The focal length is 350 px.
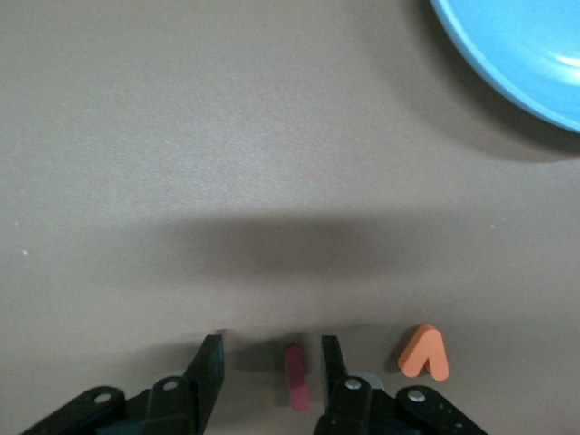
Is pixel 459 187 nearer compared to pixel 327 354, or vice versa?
pixel 327 354

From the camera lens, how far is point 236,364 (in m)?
0.164

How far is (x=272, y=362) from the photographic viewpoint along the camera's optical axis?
16.5 cm

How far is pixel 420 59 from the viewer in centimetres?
16.2

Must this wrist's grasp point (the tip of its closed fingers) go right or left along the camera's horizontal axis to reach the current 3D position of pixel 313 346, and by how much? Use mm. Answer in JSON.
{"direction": "right", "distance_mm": 20}

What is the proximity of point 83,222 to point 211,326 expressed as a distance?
73mm

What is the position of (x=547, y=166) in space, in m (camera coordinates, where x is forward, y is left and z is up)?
(0.170, -0.125, 0.027)

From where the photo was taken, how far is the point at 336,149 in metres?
0.161

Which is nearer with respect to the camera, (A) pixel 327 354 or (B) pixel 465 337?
(A) pixel 327 354

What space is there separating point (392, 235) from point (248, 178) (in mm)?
72

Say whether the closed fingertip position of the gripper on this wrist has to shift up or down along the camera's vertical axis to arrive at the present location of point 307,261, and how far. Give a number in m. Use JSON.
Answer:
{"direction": "up", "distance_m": 0.044}

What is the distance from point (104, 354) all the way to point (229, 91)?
132mm

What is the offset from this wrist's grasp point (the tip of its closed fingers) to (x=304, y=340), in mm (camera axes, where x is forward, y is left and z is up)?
(1, -16, 6)

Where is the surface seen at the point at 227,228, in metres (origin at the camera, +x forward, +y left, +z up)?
(0.159, 0.030, -0.003)

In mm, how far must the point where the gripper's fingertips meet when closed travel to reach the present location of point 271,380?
13

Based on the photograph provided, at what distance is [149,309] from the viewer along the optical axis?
15.9 cm

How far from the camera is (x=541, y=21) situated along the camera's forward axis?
0.521 ft

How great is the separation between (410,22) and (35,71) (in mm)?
167

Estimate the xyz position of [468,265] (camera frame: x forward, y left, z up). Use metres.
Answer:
(0.170, -0.086, -0.022)

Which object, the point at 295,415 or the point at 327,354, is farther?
the point at 295,415

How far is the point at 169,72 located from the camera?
0.503 ft

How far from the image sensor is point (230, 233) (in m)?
0.160

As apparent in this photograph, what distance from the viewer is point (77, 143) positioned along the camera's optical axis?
0.499 ft

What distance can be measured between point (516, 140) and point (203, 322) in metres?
0.172

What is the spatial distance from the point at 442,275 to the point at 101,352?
163 millimetres
